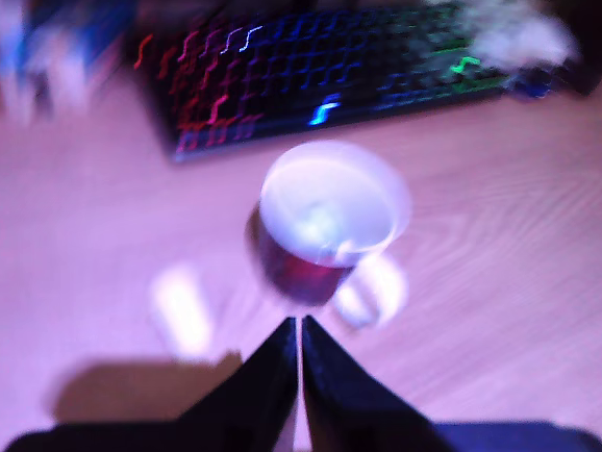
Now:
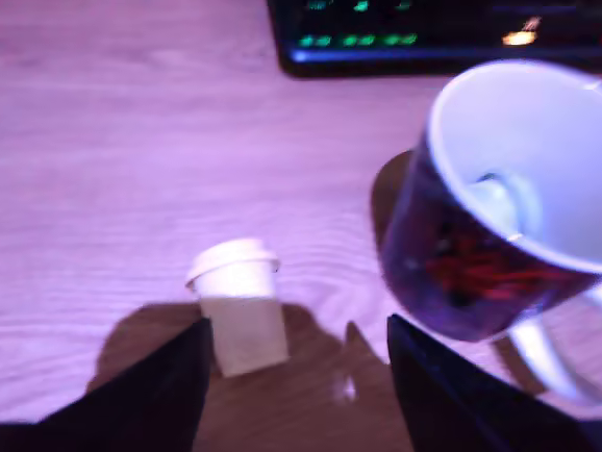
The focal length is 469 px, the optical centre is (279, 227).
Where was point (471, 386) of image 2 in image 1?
on the gripper
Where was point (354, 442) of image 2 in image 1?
hidden
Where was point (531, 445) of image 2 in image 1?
on the gripper
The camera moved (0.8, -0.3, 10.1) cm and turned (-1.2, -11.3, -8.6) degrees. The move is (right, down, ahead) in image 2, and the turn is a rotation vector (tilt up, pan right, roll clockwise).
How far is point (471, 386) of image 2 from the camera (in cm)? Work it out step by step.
Match in image 1: it moves with the camera, so can't triangulate
Depth by eye ≈ 8.7 cm
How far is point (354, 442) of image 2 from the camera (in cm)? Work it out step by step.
Match in image 1: hidden, so can't triangulate
Depth by eye ≈ 16.8 cm
